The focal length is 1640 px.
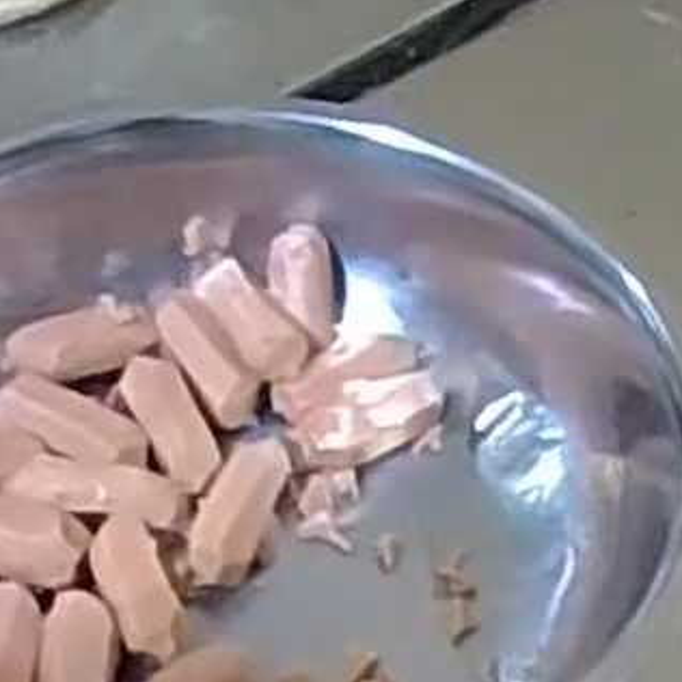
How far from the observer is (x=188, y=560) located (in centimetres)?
48.6

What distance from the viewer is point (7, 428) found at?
506mm

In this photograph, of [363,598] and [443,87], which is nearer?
[363,598]

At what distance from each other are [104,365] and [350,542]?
0.100 m

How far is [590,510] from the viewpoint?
19.55 inches

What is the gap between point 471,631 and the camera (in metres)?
0.489

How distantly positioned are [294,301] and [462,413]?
67 millimetres

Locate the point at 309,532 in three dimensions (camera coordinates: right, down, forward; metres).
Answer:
(-0.010, 0.059, 0.509)

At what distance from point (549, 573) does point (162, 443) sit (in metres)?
0.125

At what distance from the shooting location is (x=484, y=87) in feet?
2.300

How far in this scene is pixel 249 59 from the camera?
0.734 metres

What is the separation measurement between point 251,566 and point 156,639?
49 millimetres

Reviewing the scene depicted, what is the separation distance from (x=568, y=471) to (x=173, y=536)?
12.2 cm

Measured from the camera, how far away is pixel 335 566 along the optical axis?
19.77 inches

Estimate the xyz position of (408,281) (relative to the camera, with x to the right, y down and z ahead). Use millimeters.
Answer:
(23, -20, 551)

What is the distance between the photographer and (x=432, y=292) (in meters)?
0.545

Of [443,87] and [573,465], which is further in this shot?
[443,87]

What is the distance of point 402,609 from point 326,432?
6.2cm

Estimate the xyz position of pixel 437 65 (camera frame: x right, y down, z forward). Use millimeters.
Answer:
(41, -116, 690)

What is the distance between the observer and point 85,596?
1.521 feet
